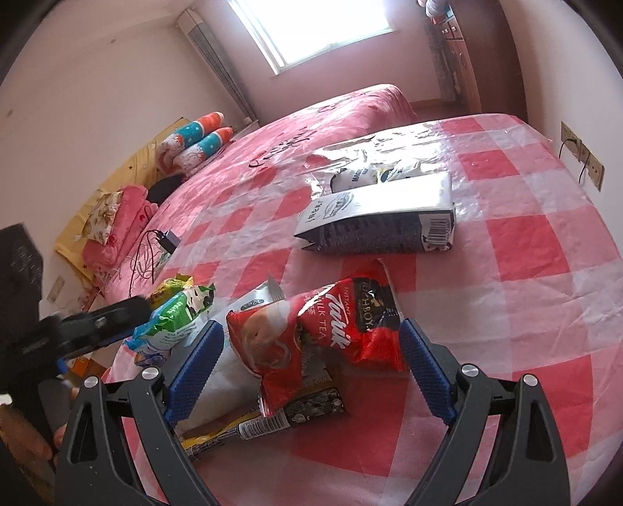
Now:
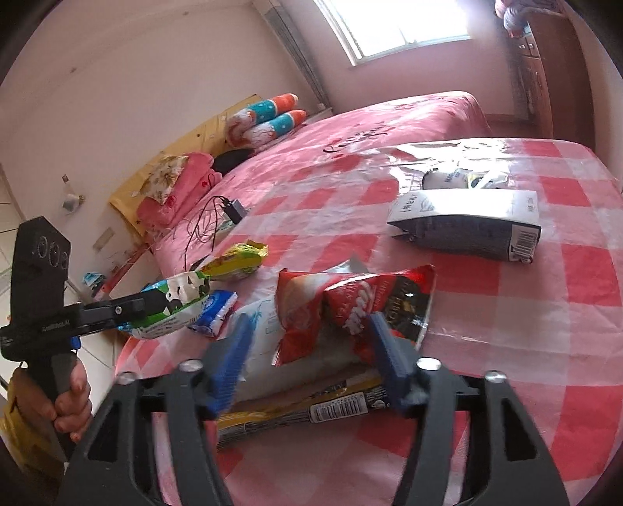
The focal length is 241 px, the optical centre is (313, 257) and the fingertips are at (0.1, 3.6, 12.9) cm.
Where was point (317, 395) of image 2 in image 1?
[245, 414]
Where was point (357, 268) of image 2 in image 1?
[273, 286]
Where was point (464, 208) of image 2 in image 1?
[367, 207]
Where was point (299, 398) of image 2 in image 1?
[233, 419]
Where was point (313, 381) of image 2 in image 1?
[244, 403]
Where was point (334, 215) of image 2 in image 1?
[251, 234]
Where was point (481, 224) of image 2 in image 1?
[386, 220]
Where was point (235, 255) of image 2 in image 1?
[164, 291]
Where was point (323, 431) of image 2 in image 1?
[260, 449]
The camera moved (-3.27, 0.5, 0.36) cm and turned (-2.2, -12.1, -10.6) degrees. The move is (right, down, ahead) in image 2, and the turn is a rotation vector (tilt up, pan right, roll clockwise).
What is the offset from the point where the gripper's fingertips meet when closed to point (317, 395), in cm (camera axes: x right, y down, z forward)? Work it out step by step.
In image 1: (245, 414)
Lens distortion: too large to triangulate
Depth: about 12.0 cm
Right of the camera: about 0.2 cm
Down from the camera: about 7.8 cm
From the fingertips = (right, down, depth) - fingertips = (0.2, 7.8, 12.0) - (0.1, 3.6, 12.9) = (0.1, 4.2, -0.9) cm
Would the fingertips close on that exact spot? no
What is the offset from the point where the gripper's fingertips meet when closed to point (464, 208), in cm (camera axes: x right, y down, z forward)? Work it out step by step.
In image 1: (367, 207)
Lens distortion: too large to triangulate
Depth: about 14.8 cm
Right of the camera: about 11.0 cm
Down from the camera: about -3.6 cm
From the fingertips = (right, down, depth) - fingertips = (11.0, -3.6, 14.8) - (0.1, 3.6, 12.9) = (10.9, -7.2, 1.9) cm
Would the fingertips close on that exact spot? no
